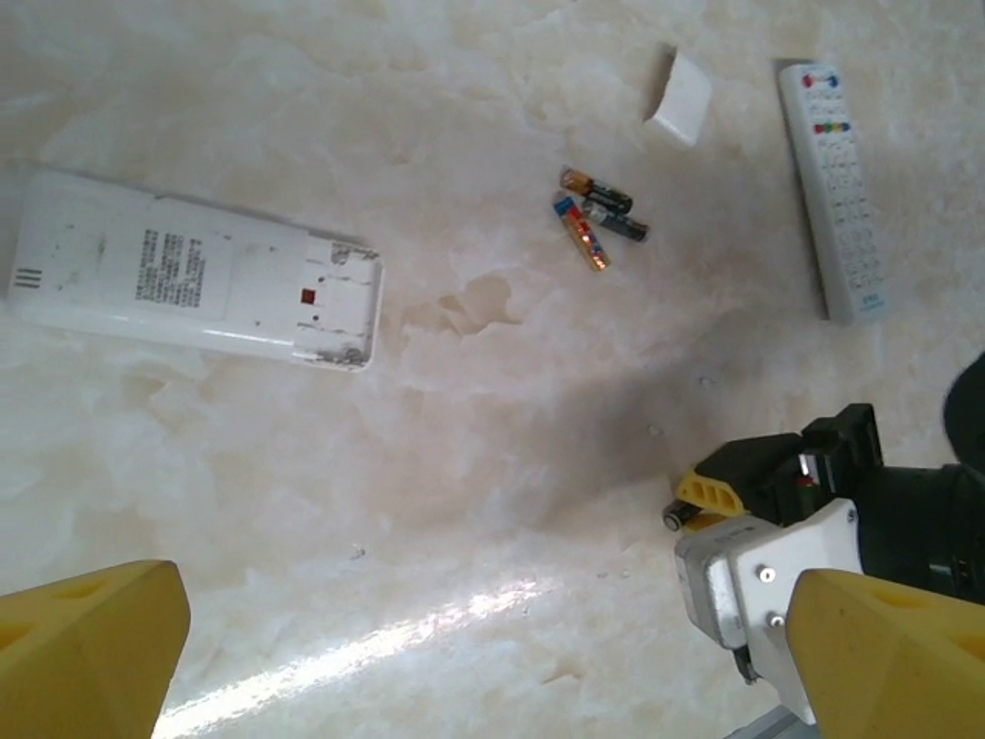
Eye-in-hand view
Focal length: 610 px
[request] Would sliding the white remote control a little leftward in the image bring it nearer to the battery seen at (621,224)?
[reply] yes
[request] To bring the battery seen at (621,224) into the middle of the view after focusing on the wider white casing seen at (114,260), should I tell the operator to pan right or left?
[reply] right
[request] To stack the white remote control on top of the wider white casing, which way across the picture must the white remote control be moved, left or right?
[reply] left
